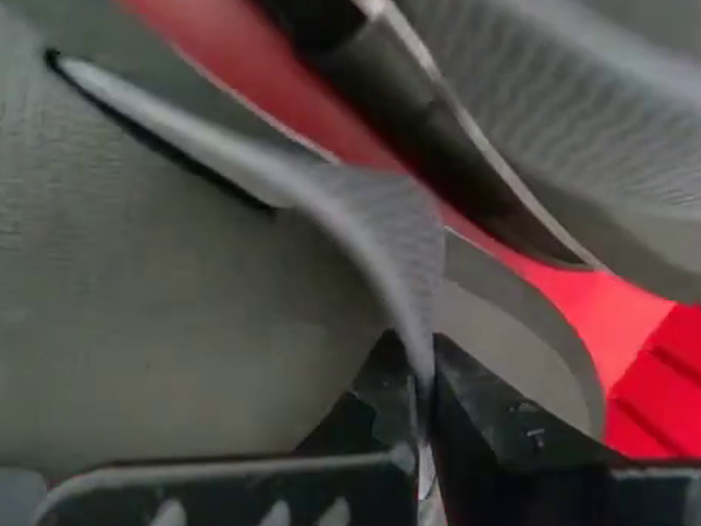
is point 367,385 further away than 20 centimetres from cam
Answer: no
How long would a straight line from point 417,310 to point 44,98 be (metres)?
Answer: The distance is about 0.084 metres.
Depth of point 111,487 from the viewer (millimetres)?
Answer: 37 millimetres.
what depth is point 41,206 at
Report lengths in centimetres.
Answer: 10.7 centimetres, roughly.
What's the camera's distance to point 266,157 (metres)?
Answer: About 0.101 metres from the camera.
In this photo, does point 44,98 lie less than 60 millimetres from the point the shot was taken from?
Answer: no
